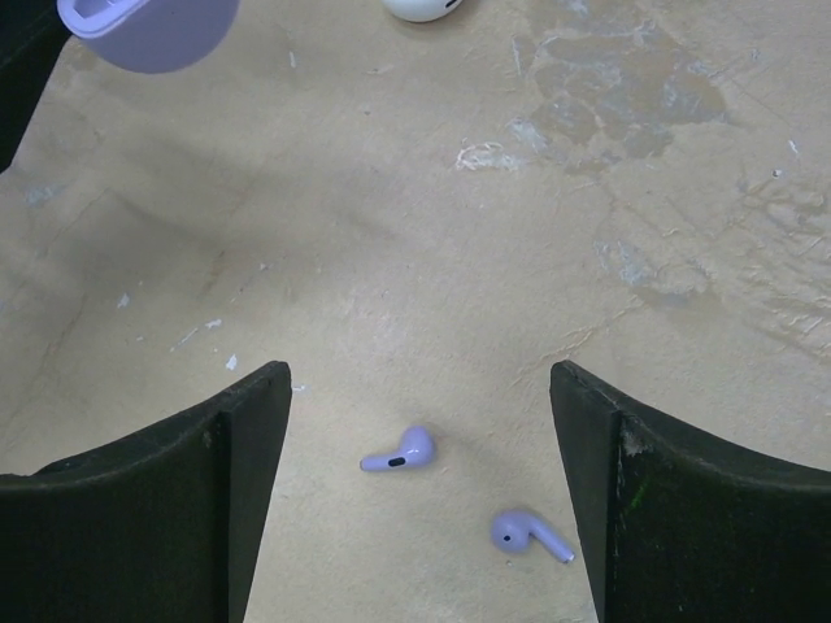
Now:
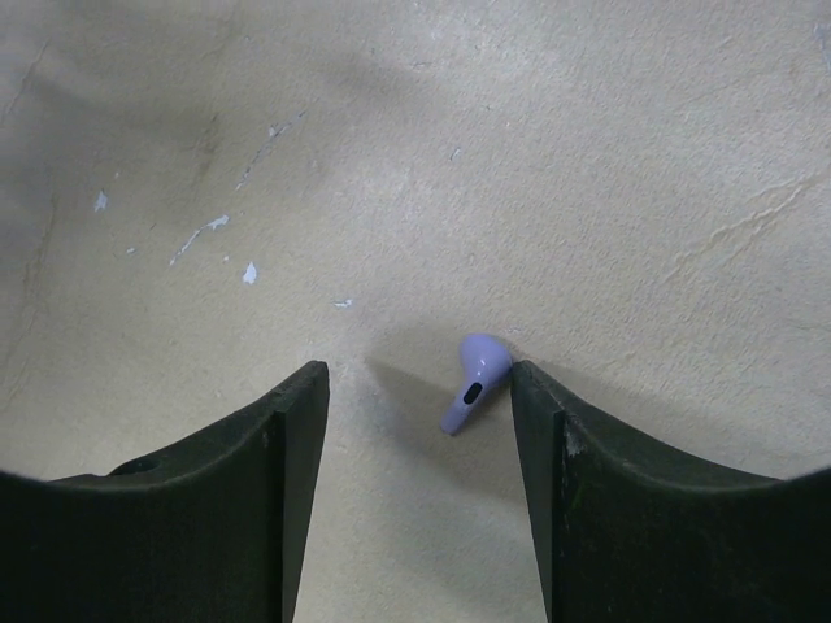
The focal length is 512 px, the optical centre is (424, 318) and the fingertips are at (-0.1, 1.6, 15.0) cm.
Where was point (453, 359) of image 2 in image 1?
[372, 432]
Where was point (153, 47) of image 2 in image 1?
[185, 202]
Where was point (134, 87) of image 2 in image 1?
[165, 226]
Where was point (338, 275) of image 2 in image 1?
[297, 368]
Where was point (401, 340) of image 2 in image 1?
[338, 417]
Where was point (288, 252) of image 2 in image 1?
[263, 349]
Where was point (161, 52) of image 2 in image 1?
[190, 206]
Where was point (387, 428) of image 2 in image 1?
[321, 483]
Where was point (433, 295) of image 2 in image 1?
[362, 386]
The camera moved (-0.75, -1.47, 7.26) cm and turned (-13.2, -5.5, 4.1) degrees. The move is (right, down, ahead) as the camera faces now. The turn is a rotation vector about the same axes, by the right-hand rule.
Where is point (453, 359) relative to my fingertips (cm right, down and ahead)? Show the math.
Same point in image 1: (372, 432)
Lens distortion: small
Without the rotation = (372, 432) rotated by (13.2, 5.5, -4.1) degrees = (426, 314)
Shift in y = 314 - 359 = -45 px
Pixels from centre = 314 - 318 = -4 px
Depth = (focal length · move down - pixels from centre · move ahead) / shift = (512 · (-1.47) - (-4) · 7.26) / (-45) = (-752.64 - (-29.04)) / (-45) = -723.6 / (-45) = 16.1 cm
Right of the camera = (x - centre x) · depth / focal length = (453 - 424) · 16.1 / 512 = 0.9 cm
Down from the camera = (y - centre y) · depth / focal length = (359 - 318) · 16.1 / 512 = 1.3 cm
Offset = (right, down, depth) - fingertips = (0.9, 1.3, 16.1) - (-0.1, 1.6, 15.0) = (1.0, -0.3, 1.1) cm
Between the fingers? maybe
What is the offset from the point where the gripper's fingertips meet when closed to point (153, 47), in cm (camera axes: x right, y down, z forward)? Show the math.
Same point in image 1: (185, 202)
Lens distortion: small
Without the rotation = (185, 202) rotated by (13.2, 5.5, -4.1) degrees = (215, 94)
Shift in x = 215 - 153 = 62 px
Pixels from centre = 215 - 424 = -209 px
Depth = (focal length · move right - pixels from centre · move ahead) / shift = (512 · (-0.75) - (-209) · 7.26) / 62 = (-384 - (-1517.34)) / 62 = 1133.34 / 62 = 18.3 cm
Right of the camera ≈ -9.8 cm
Down from the camera ≈ -9.8 cm
Offset = (right, down, depth) - fingertips = (-9.8, -9.8, 18.3) - (-0.1, 1.6, 15.0) = (-9.7, -11.4, 3.3) cm
Between the fingers? no
